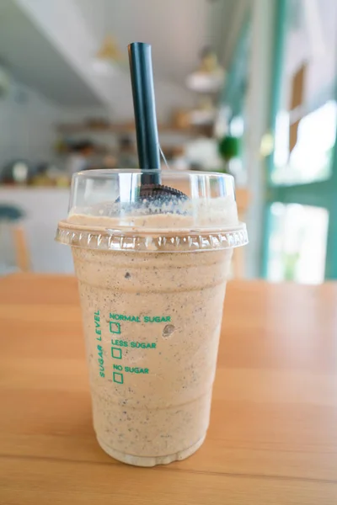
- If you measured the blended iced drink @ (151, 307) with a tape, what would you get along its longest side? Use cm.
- My estimate is 15.9 centimetres.
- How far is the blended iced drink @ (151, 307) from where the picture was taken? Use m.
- Estimated at 0.267 metres.
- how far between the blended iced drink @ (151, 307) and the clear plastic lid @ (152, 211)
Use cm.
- They're about 5.0 centimetres apart.
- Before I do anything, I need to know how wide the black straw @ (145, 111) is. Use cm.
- It measures about 1.1 centimetres.
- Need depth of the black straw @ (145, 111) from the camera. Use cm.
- About 28.5 centimetres from the camera.
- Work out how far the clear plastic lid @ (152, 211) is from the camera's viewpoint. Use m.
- 0.269 metres, roughly.
